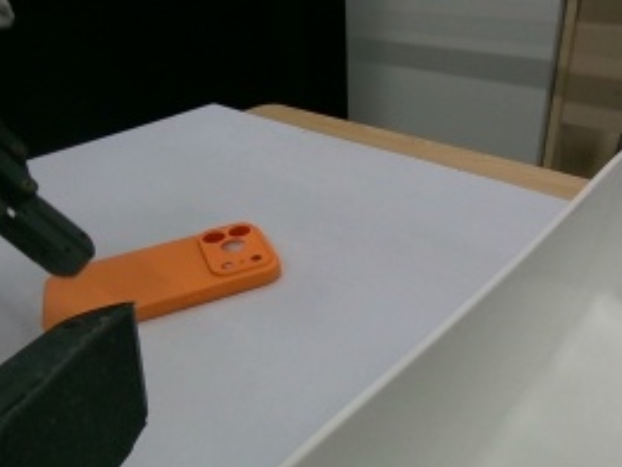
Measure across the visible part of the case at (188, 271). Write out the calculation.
Actual span ≈ 14.5 cm
Edges: (44, 311), (274, 248)
Apparent span = √((274 - 44)² + (311 - 248)²) = 238 px
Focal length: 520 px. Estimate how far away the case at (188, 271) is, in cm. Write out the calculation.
Distance = focal length · actual span / apparent span = 520 · 14.5 / 238 = 31.7 cm
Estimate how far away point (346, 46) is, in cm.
159.4
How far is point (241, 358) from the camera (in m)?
0.289
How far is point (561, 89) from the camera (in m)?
1.369
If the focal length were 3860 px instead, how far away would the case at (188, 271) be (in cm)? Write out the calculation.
Distance = focal length · actual span / apparent span = 3860 · 14.5 / 238 = 235.2 cm
